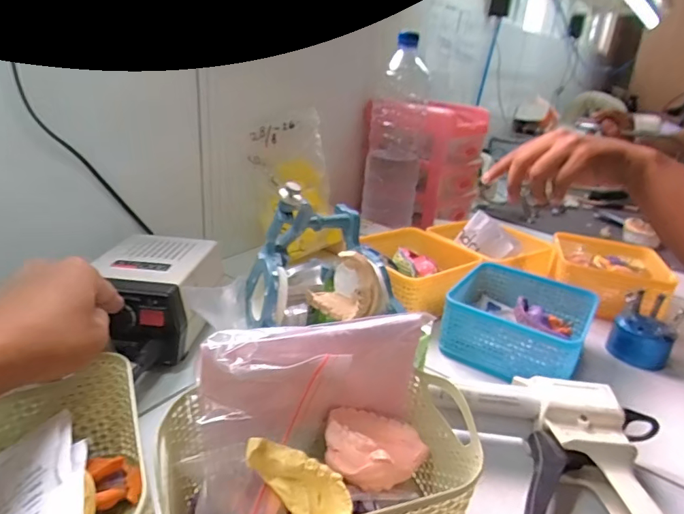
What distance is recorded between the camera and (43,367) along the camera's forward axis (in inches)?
9.56

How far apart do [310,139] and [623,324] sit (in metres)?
0.459

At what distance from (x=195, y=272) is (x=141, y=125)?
8.47 inches

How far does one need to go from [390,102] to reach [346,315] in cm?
41.3

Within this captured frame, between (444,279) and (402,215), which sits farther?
(402,215)

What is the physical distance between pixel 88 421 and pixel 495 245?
0.471 metres

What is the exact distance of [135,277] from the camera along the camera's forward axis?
413 millimetres

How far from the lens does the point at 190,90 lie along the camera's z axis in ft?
1.786

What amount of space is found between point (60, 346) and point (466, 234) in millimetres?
478

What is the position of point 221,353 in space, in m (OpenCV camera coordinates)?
(-0.066, 0.052, 0.251)

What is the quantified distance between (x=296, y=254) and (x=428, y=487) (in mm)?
389

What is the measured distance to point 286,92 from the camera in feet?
2.143

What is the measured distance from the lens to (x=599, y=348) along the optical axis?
516mm

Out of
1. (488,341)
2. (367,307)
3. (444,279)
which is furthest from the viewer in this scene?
(444,279)

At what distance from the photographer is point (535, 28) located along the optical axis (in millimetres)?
1584

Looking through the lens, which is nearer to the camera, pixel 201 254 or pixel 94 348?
pixel 94 348

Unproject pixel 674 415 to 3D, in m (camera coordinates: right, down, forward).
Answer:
(0.315, 0.150, 0.437)

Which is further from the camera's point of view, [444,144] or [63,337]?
[444,144]

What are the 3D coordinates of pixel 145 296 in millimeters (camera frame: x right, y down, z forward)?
(-168, 34, 395)

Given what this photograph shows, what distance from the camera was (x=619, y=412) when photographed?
33.6cm

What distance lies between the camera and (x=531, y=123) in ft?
5.326

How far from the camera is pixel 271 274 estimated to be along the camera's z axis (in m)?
0.355

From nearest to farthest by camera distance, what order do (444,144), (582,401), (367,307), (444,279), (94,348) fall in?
(94,348) < (582,401) < (367,307) < (444,279) < (444,144)
